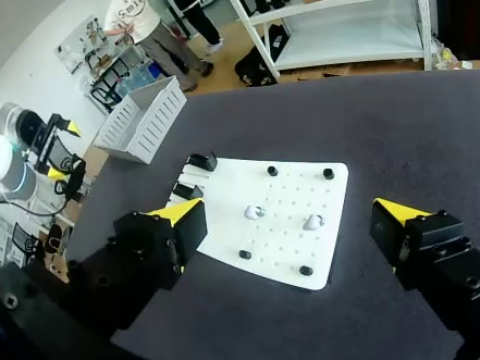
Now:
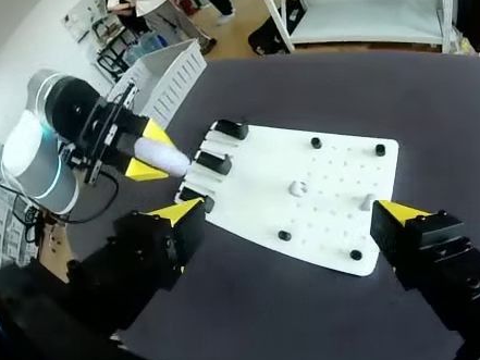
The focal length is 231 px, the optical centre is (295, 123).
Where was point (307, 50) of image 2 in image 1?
[291, 76]
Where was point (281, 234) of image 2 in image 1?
[241, 253]
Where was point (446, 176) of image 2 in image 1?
[396, 195]
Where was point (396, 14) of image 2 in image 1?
[376, 32]
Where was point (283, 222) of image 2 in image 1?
[243, 242]
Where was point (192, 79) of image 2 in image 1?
[173, 115]
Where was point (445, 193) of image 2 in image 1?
hidden
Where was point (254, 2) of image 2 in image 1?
[239, 31]
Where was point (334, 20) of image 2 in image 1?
[316, 43]
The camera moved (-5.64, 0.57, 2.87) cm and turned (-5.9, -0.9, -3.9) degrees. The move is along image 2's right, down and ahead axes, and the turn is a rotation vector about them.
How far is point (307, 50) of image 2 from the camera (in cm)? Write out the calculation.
In image 1: (291, 76)
Lens distortion: small
With the camera's turn undone = (291, 76) rotated by (5.9, 0.9, 3.9) degrees = (299, 51)
Shift in x = 299 - 307 = -8 px, too small to triangulate
Estimated depth ≈ 163.7 cm
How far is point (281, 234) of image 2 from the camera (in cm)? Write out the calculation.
In image 1: (241, 253)
Lens distortion: too large to triangulate
Estimated depth ≈ 23.1 cm
